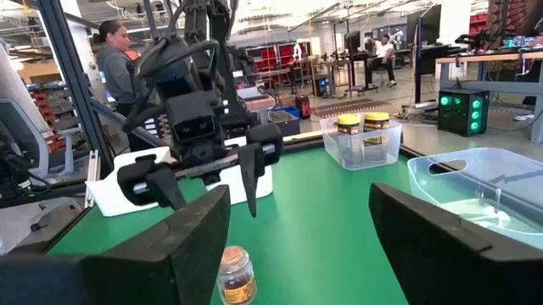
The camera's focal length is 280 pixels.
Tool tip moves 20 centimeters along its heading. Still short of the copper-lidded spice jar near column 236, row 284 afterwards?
nope
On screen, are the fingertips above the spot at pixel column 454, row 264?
Yep.
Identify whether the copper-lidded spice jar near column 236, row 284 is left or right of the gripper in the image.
Left.
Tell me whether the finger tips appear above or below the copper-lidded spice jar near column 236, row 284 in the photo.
Above.
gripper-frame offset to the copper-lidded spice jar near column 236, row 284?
Left by 4.7 centimeters, then down by 17.5 centimeters, then forward by 12.4 centimeters.
